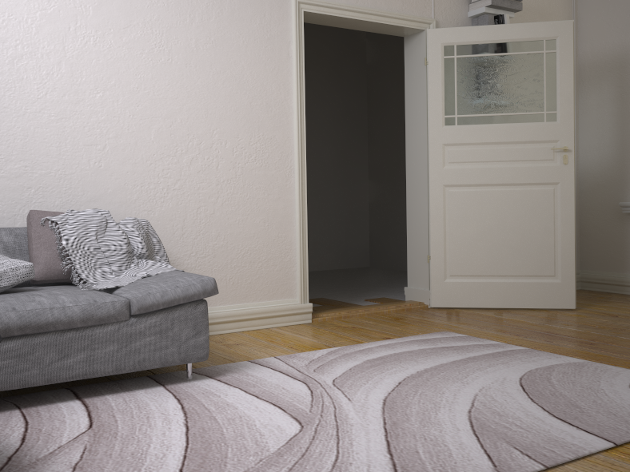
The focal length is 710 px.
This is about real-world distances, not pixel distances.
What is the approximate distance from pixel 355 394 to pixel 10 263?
167cm

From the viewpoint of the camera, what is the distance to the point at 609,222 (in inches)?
244

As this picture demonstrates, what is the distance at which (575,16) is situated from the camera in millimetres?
6362

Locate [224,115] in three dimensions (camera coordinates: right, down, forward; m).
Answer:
(-0.59, -0.79, 4.62)

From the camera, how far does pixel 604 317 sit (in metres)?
4.93

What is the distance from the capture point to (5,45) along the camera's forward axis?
12.9ft

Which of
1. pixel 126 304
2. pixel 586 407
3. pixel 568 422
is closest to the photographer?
pixel 568 422

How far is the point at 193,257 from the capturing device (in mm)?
4542

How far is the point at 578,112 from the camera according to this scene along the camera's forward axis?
6433 millimetres

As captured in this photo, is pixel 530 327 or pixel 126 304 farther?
pixel 530 327

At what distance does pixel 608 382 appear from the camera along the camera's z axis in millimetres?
3141

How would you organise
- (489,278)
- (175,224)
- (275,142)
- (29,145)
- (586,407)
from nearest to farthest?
(586,407) < (29,145) < (175,224) < (275,142) < (489,278)

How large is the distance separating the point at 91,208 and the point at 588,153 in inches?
174

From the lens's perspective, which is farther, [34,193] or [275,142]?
[275,142]

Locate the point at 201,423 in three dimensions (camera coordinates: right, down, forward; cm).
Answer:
(-43, 71, 272)

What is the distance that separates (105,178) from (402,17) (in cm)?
255

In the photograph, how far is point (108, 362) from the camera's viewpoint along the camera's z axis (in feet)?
10.3

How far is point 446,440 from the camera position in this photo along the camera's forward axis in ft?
8.04

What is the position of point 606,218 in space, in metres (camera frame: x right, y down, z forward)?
(2.60, -0.16, 6.23)

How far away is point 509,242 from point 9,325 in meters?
3.66

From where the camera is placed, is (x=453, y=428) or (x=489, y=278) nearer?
(x=453, y=428)

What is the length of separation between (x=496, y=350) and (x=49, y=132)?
2.80 metres

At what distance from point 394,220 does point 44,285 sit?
5.64 meters
